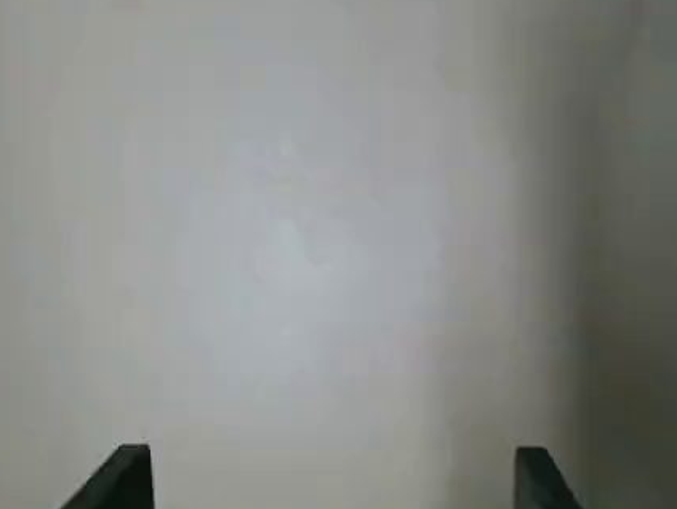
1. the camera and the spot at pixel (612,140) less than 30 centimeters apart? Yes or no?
No
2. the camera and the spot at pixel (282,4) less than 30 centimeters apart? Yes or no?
No
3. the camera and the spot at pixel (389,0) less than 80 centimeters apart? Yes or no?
Yes
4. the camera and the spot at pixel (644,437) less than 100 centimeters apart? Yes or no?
Yes
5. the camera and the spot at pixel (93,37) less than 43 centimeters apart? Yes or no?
No
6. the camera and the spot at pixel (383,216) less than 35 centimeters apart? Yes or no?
No
